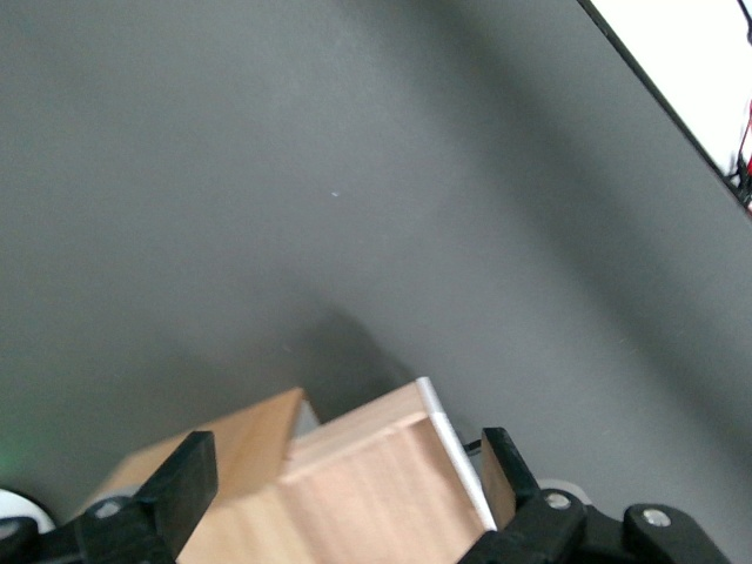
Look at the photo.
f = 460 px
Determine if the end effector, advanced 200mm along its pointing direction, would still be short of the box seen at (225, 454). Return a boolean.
true
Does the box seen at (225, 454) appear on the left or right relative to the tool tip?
It's left for the box seen at (225, 454).
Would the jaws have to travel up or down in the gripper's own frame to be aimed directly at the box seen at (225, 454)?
Go down.
